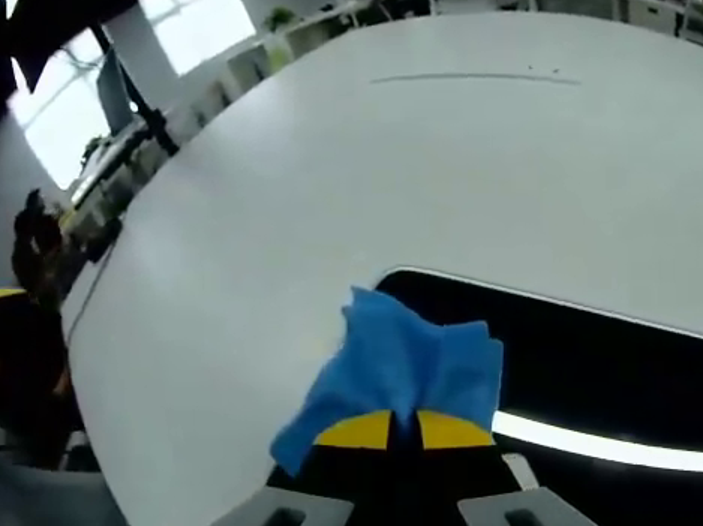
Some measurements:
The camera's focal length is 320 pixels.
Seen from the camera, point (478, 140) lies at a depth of 23.7 centimeters.
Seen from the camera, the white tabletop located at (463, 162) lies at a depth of 22.5 centimeters.
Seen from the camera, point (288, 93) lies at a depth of 55.0 centimeters.
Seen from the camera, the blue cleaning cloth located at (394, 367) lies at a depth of 11.5 centimeters.
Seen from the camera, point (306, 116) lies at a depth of 41.5 centimeters.
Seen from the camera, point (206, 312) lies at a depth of 23.1 centimeters.
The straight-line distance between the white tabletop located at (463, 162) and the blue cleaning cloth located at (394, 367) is 17.6 centimeters.
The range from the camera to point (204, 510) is 13.0 centimeters.
